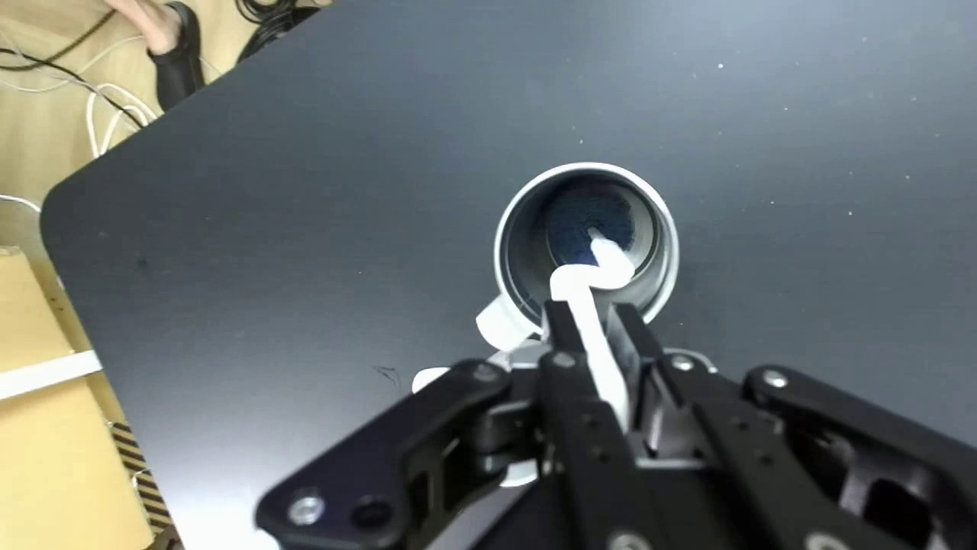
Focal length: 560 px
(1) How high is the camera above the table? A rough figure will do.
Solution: 49 centimeters
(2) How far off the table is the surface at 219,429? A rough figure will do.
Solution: 0 centimeters
